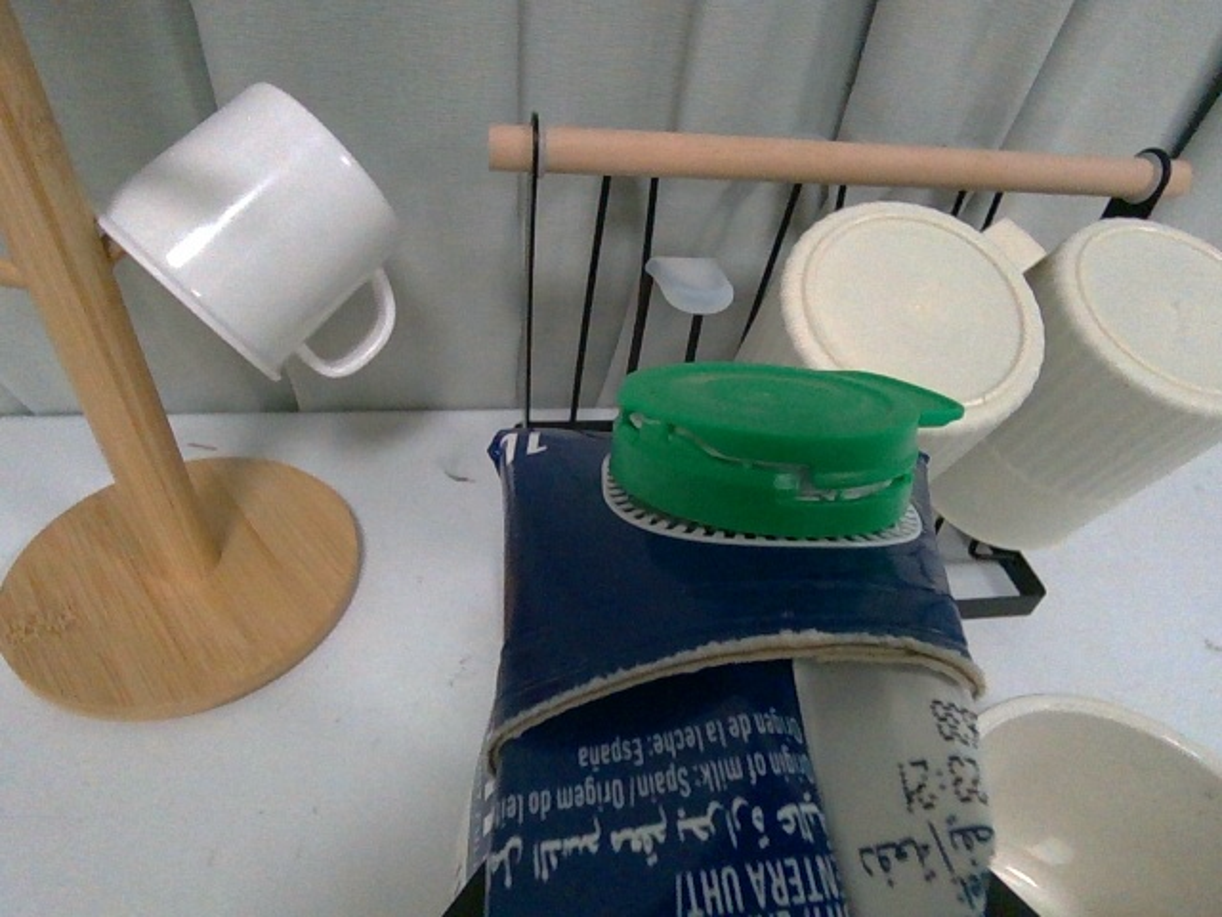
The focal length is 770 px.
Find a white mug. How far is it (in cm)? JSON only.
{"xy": [260, 230], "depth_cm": 21.6}
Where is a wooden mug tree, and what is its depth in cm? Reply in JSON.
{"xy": [96, 381], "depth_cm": 22.6}
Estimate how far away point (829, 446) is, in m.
0.071
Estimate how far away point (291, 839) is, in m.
0.236
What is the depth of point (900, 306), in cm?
20.4
